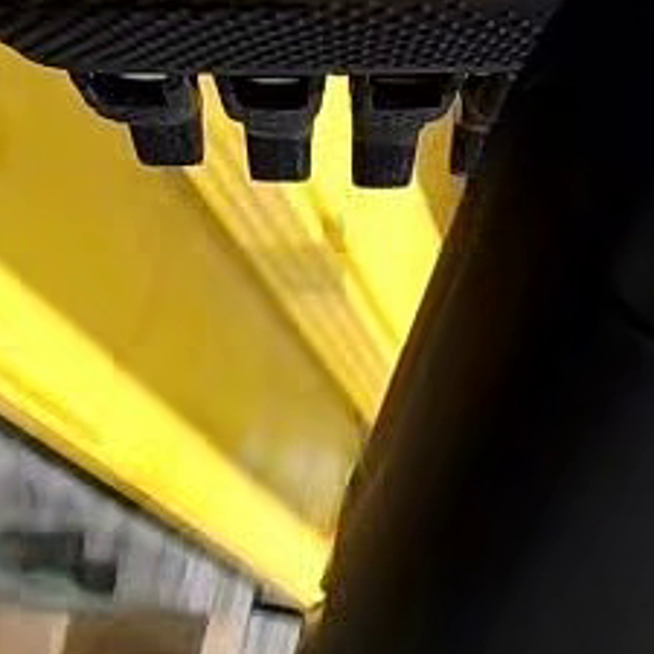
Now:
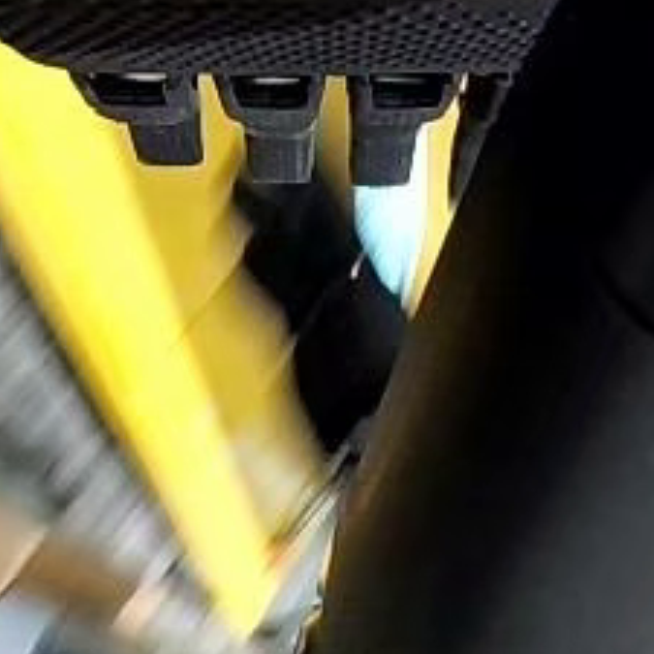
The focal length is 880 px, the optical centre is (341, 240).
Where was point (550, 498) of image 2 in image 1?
on the gripper
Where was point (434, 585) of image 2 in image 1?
on the gripper
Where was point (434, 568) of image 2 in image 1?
on the gripper
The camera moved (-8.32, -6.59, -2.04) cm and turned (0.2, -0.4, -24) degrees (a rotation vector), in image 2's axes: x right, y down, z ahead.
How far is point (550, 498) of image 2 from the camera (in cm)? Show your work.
Match in image 1: it moves with the camera, so can't triangulate
Estimated depth ≈ 6.2 cm
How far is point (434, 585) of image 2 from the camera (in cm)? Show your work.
Match in image 1: it moves with the camera, so can't triangulate
Estimated depth ≈ 7.0 cm
